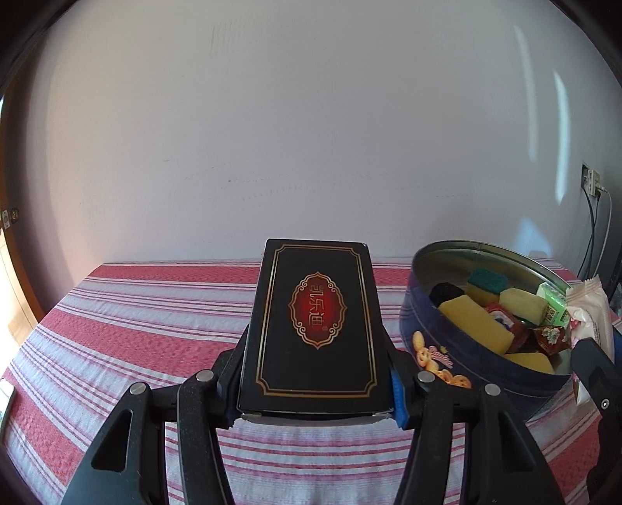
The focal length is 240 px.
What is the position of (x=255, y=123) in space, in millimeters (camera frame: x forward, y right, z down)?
(302, -86, -215)

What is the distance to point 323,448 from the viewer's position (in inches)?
5.24

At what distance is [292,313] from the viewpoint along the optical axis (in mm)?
98

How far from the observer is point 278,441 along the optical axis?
0.14m

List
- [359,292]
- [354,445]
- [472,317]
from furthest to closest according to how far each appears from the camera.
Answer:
[472,317], [354,445], [359,292]

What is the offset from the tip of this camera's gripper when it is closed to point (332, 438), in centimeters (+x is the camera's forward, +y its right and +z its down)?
(1.0, 1.5, 8.9)

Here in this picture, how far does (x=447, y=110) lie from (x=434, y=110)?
0.03m

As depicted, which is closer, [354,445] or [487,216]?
[354,445]

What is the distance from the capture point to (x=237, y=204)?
0.36m

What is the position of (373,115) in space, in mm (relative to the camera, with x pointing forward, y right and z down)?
(298, 90, -228)

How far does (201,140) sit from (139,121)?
5.70 inches

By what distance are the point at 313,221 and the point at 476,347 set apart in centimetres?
30.2

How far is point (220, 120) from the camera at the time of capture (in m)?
0.29

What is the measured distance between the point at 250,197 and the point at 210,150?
0.10 m

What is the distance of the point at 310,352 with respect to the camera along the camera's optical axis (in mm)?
86

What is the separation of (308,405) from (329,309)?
42 mm

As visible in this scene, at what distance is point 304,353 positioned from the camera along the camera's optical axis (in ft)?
0.28

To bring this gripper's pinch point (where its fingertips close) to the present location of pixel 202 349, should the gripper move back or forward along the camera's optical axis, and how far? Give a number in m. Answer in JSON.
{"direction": "forward", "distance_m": 0.086}

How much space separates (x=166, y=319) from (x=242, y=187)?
22.5cm

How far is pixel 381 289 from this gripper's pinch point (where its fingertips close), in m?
0.21

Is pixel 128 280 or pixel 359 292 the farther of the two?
pixel 128 280

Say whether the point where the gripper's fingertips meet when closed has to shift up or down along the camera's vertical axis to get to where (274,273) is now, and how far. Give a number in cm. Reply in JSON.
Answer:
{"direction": "up", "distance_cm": 3.2}

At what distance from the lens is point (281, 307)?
0.329ft

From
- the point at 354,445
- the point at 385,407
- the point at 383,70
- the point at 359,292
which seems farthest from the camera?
the point at 383,70

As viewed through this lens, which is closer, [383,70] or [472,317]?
[472,317]

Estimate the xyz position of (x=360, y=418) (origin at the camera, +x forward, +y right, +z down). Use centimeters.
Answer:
(7.3, 1.7, 5.5)

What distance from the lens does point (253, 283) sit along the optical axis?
336mm
